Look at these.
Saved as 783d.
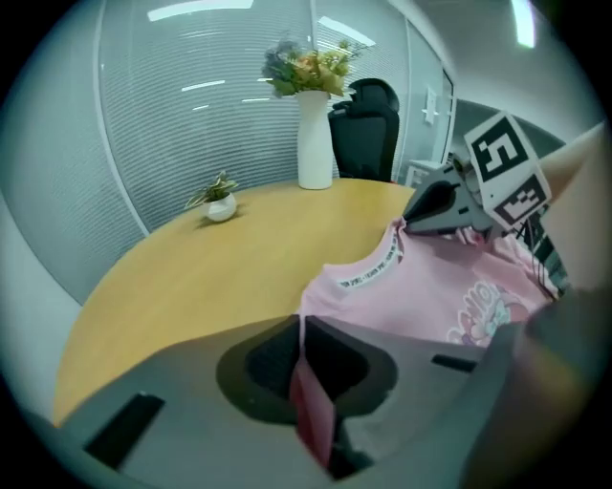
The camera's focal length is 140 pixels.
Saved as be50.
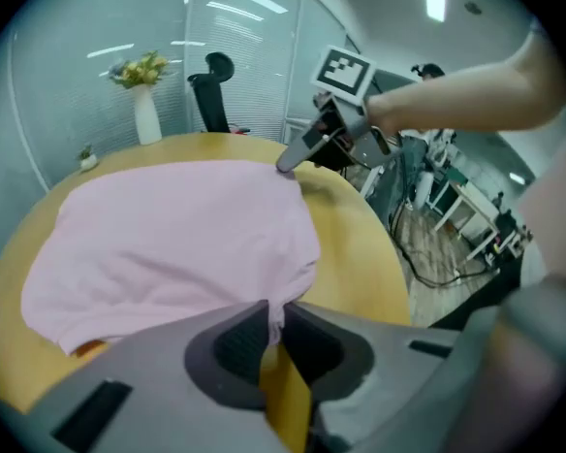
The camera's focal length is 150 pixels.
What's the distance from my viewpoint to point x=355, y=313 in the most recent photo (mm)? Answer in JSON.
{"answer_mm": 112}
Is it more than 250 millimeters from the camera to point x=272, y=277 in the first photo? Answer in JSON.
{"answer": false}
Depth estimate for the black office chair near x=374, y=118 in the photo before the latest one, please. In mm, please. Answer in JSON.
{"answer_mm": 395}
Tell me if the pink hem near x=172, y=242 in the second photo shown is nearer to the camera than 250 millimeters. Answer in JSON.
{"answer": true}
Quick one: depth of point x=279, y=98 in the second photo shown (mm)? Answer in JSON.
{"answer_mm": 1236}
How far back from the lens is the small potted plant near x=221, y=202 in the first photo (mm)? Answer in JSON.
{"answer_mm": 222}
